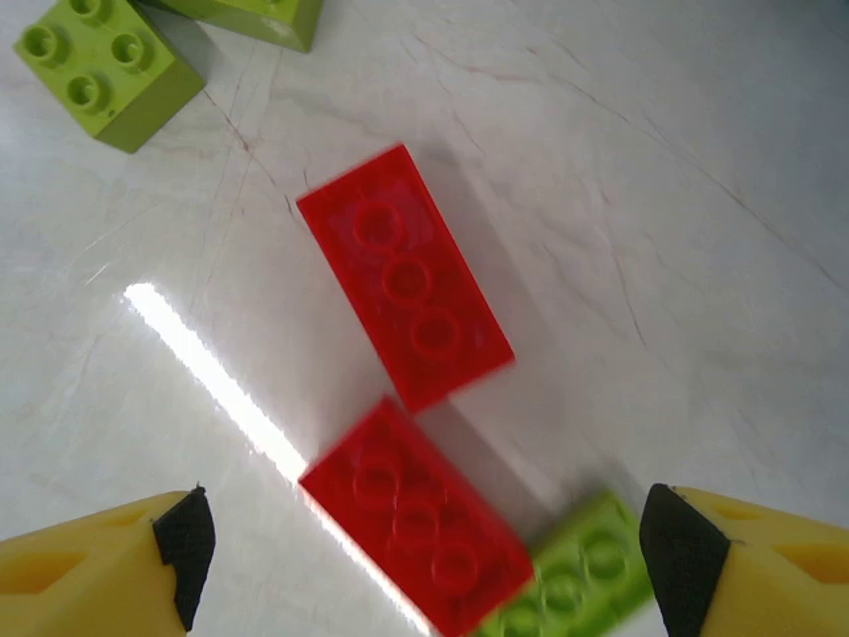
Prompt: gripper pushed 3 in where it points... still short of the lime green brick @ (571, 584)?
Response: No

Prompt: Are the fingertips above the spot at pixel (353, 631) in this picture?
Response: Yes.

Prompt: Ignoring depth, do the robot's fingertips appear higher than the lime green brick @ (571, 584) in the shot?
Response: Yes.

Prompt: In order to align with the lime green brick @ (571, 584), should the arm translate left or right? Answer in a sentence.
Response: Relative to my fingers, the lime green brick @ (571, 584) is on my right.

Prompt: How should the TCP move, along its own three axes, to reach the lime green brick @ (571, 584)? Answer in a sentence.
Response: In gripper coordinates, the offset from the fingertips to the lime green brick @ (571, 584) is 1.7 in to the right, 2.5 in down and 1.4 in forward.

